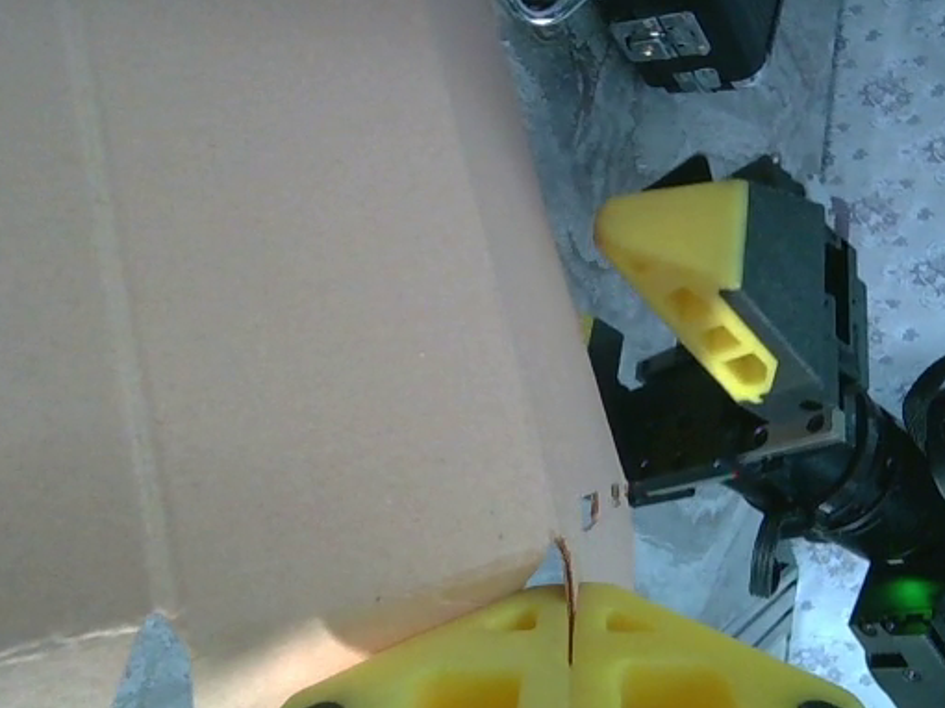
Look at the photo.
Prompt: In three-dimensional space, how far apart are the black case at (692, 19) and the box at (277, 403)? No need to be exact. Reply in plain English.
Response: Roughly 280 millimeters.

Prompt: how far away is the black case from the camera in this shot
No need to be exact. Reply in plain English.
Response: Somewhere near 306 millimeters.

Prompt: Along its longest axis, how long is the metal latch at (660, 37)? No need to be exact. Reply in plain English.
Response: Roughly 39 millimeters at its longest.

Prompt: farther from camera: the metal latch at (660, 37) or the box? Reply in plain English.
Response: The metal latch, I'd say.

